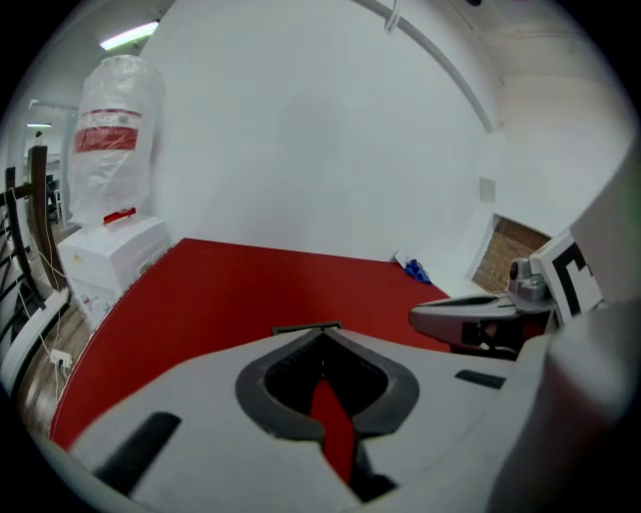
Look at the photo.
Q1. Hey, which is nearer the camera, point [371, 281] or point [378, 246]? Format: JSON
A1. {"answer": "point [371, 281]"}

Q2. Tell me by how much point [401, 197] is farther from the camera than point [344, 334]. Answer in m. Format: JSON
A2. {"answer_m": 0.586}

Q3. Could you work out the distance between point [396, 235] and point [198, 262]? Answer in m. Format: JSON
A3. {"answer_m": 0.882}

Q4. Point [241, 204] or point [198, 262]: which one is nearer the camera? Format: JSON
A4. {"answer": "point [198, 262]"}

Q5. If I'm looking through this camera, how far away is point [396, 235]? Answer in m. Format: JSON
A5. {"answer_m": 0.771}

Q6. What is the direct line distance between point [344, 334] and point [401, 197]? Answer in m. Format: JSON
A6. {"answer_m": 0.786}

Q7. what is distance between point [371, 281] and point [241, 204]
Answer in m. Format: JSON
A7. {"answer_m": 0.573}

